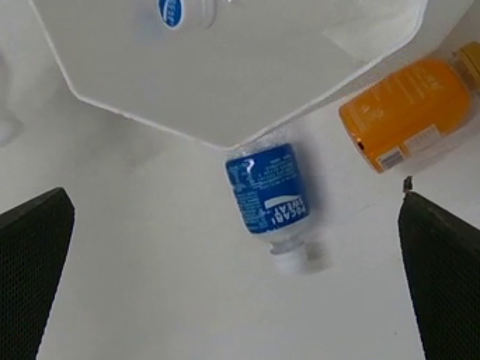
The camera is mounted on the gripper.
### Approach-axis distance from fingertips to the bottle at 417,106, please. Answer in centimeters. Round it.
Looks like 19 cm.

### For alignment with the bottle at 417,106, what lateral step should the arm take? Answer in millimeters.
Should be 123 mm to the right.

